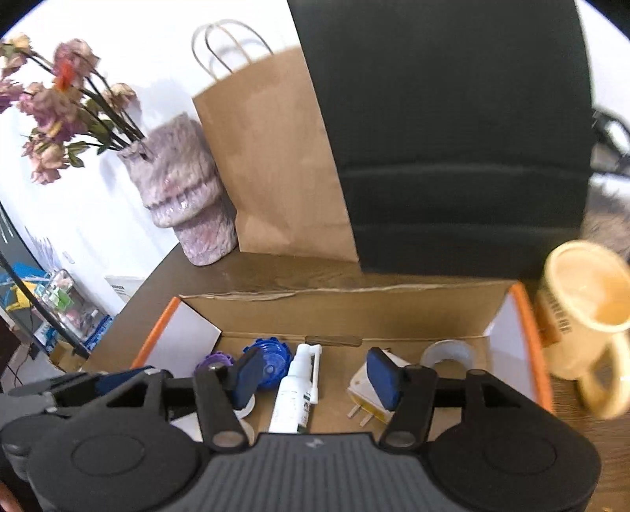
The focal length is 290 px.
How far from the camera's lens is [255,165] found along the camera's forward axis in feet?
1.15

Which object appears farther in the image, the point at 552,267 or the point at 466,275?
the point at 466,275

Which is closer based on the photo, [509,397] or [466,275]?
[509,397]

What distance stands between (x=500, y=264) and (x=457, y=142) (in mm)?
139

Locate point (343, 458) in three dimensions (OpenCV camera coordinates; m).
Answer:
(0.005, 0.034, 0.050)

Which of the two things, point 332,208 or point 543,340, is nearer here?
point 543,340

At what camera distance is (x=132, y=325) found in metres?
0.42

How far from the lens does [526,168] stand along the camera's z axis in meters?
0.19

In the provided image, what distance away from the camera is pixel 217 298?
11.29 inches

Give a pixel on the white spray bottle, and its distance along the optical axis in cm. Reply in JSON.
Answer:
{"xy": [295, 397], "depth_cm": 22.3}

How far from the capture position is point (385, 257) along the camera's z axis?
32.9cm

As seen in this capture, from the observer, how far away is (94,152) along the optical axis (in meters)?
0.52

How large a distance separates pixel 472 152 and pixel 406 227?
0.350ft

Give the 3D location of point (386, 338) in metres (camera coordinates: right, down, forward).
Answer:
(0.064, 0.050, 0.262)

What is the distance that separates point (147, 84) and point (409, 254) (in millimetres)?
500

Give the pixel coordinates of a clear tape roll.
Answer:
[447,352]

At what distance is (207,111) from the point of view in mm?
335

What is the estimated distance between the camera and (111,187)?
1.946 feet

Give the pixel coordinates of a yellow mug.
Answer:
[586,315]

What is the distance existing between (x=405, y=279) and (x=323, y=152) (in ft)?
0.56
